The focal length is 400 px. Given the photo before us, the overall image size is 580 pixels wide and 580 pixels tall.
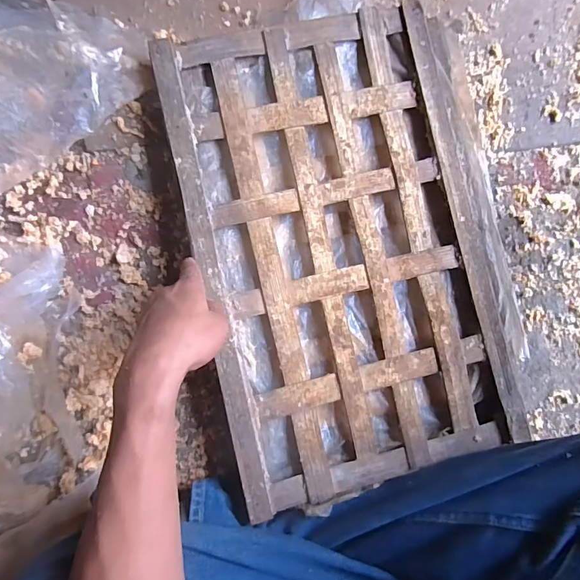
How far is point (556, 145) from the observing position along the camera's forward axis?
1.739 feet

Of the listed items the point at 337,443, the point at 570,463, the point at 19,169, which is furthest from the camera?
the point at 19,169

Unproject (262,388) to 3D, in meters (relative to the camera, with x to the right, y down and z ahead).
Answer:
(-0.029, 0.113, 0.447)

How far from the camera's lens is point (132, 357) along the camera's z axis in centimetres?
29.7

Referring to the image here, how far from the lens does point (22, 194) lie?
1.687ft

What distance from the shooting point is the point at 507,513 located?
314mm

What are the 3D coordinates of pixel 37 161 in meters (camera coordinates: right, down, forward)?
(-0.296, -0.150, 0.508)

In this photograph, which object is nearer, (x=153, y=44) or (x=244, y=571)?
(x=244, y=571)

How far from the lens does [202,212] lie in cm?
44.9

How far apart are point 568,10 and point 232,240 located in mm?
558

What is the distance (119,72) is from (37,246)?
8.77 inches

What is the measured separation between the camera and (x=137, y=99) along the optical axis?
0.50 meters

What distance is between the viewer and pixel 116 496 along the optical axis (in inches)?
10.18

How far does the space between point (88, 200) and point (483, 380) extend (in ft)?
1.69

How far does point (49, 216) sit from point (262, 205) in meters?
0.26

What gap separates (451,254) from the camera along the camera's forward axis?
450mm

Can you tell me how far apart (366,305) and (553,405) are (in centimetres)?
27.1

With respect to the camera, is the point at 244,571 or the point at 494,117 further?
the point at 494,117

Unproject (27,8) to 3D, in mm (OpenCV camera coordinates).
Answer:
(-289, -312, 490)

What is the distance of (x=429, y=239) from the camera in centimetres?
45.3

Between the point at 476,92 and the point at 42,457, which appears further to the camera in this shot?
the point at 476,92

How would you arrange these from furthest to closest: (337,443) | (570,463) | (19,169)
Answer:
(19,169)
(337,443)
(570,463)

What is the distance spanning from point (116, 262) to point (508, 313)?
47.2cm
